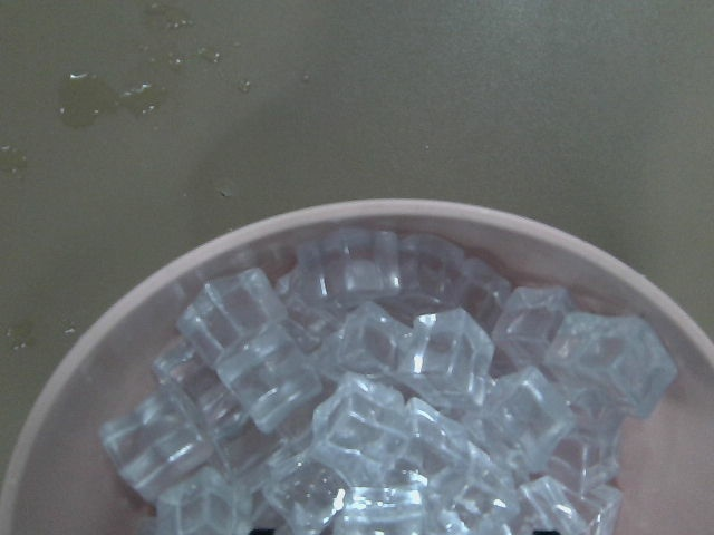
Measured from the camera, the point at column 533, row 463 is 6.6 inches away.
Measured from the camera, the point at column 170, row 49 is 8.0 inches away.
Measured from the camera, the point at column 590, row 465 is 6.8 inches away.
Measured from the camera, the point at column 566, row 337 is 5.8 inches away.
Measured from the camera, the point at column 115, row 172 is 8.2 inches away.
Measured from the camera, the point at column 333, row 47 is 8.0 inches away.
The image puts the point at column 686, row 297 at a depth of 8.8 inches.
